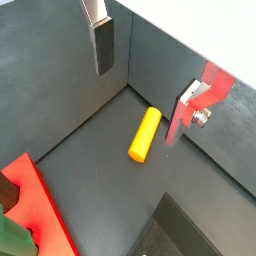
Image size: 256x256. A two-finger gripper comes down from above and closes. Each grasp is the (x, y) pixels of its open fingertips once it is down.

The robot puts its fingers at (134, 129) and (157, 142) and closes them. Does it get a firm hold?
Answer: Yes

